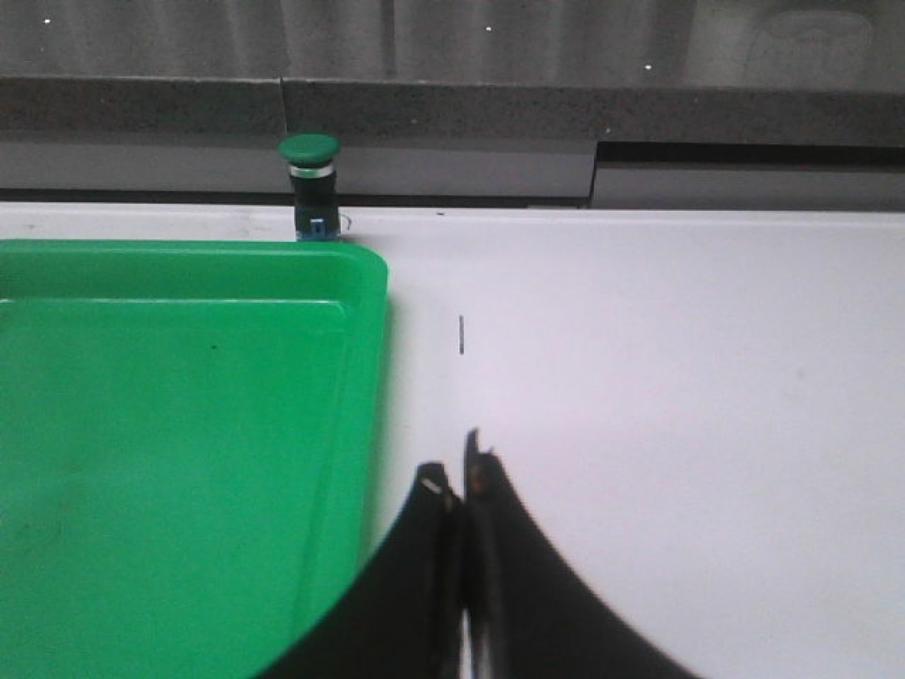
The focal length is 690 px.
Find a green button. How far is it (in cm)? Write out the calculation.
Pixel: (303, 149)
Edge pixels: (279, 150), (338, 150)
Size in the image = 338 - 279 = 59 px
True size ~ 3.6 cm
Distance = focal length * true size / size in the image = 690 * 3.6 / 59 = 42.1 cm
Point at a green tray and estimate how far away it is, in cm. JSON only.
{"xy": [190, 382], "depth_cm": 35.8}
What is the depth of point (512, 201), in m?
0.545
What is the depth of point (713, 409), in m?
0.351
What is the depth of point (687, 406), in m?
0.352
